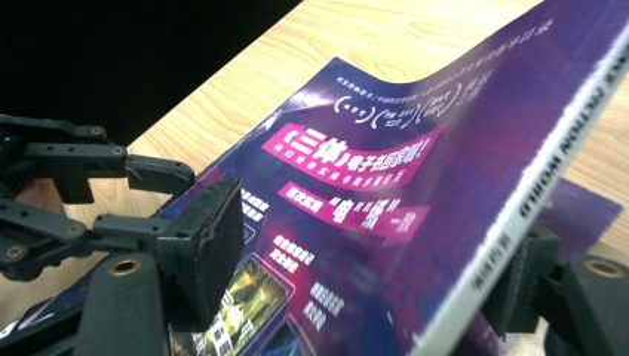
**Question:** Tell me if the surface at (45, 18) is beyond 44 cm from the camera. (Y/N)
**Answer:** Y

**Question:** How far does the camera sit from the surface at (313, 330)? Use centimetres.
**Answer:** 12.8 cm

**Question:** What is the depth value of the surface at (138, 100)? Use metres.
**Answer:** 1.171 m

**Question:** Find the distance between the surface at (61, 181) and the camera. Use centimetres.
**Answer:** 18.9 cm

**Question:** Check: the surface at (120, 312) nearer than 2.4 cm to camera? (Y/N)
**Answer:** N

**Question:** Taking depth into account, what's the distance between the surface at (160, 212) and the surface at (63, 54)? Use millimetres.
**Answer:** 1082 mm

